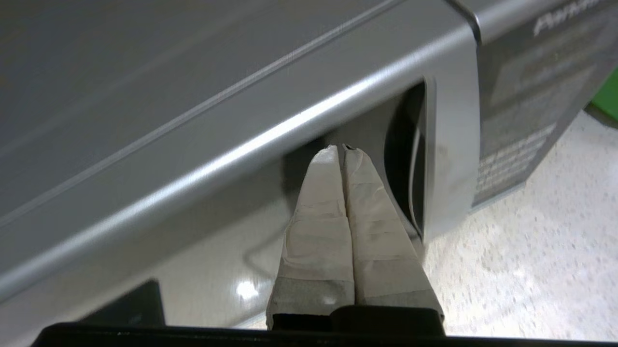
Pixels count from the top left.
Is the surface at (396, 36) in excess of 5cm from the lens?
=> Yes.
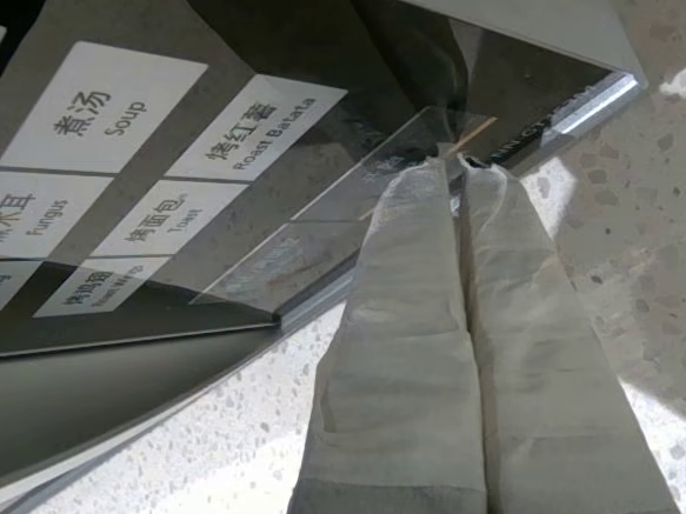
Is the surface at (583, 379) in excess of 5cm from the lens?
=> Yes.
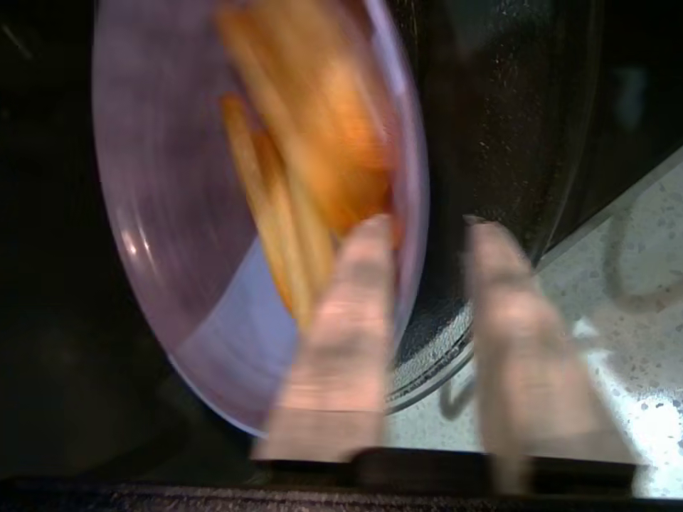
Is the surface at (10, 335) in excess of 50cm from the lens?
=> No.
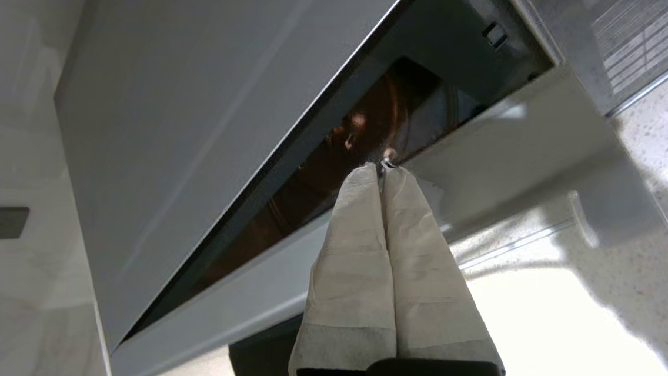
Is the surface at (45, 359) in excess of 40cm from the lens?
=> Yes.
